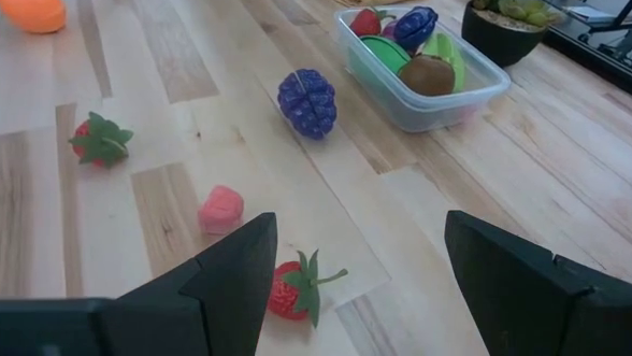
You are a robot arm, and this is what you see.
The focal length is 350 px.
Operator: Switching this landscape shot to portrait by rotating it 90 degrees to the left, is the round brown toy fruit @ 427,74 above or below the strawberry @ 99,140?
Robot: above
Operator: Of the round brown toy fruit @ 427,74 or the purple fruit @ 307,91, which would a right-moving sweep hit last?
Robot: the round brown toy fruit
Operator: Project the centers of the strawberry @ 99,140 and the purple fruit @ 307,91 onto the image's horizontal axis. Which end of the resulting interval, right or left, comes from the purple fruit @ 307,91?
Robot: right
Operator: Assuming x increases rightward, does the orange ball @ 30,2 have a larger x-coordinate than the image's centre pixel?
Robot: no
